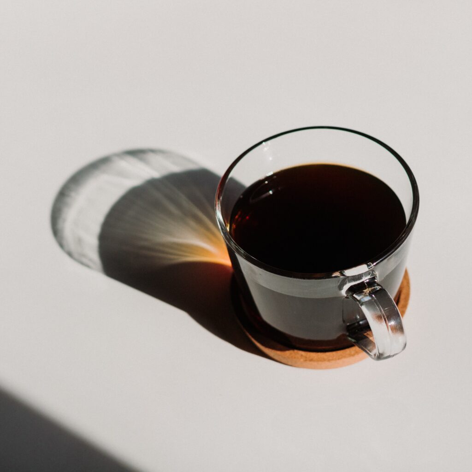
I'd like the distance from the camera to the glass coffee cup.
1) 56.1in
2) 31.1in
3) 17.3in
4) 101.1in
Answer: 3) 17.3in
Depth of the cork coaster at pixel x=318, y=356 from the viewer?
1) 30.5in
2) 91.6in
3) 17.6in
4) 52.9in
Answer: 3) 17.6in
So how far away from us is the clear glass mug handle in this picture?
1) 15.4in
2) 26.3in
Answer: 1) 15.4in
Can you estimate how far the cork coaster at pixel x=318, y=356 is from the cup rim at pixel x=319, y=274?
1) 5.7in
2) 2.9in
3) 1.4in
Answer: 2) 2.9in
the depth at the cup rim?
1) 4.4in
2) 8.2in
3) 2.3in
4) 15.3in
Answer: 4) 15.3in
